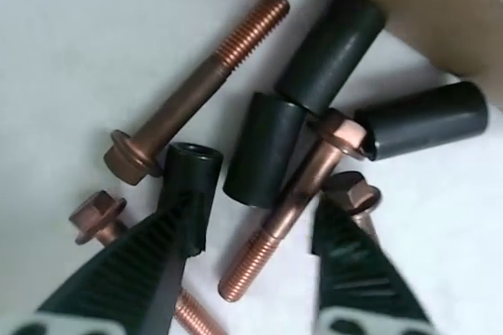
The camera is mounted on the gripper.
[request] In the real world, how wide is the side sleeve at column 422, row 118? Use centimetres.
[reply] 1.6
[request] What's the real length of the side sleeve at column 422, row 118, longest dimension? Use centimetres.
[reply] 3.4
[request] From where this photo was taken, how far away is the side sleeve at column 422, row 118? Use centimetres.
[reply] 11.3
